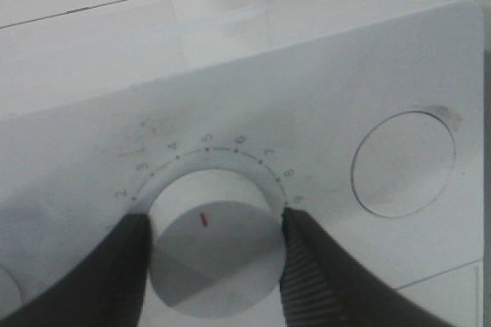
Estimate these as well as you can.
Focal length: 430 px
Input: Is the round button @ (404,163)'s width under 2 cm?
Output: No.
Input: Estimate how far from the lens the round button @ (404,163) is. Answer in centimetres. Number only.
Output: 13.2
